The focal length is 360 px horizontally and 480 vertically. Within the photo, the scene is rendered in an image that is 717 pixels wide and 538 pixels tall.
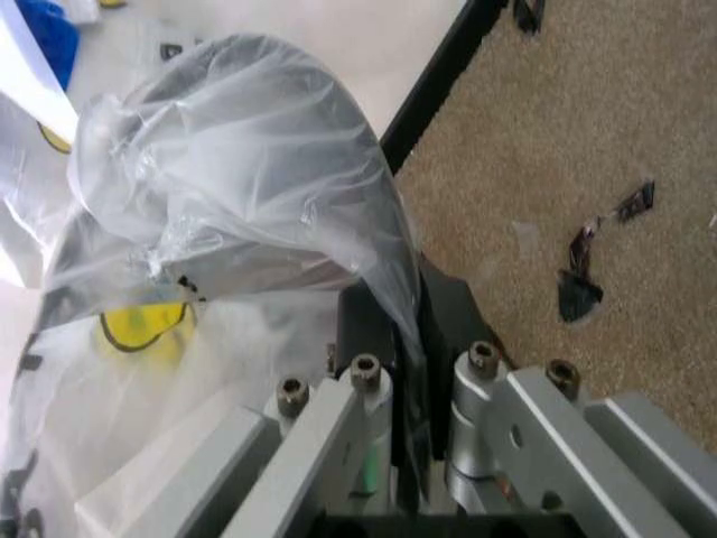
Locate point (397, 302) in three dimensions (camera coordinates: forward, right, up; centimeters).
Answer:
(10.6, 1.2, -0.6)

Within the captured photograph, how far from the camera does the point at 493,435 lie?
0.271 feet

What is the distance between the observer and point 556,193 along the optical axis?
14.77 inches

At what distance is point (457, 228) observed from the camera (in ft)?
1.475

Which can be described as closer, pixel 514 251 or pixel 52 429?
pixel 52 429

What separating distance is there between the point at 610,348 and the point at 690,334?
54mm

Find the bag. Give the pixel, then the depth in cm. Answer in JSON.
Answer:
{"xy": [279, 168], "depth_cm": 12.9}

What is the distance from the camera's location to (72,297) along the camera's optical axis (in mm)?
169

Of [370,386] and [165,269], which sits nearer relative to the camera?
[370,386]

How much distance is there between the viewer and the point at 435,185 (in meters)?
0.484

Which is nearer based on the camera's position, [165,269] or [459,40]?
[165,269]

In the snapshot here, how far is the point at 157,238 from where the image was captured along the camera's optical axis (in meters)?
0.154

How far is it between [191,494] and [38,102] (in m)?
0.271

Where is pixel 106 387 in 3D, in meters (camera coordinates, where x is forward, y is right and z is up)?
(0.153, -0.105, -0.036)

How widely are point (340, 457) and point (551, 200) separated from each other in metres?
0.382

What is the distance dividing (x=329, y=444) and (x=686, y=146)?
15.39 inches

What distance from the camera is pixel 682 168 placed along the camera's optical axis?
0.306 meters

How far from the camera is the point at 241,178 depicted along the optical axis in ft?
0.434
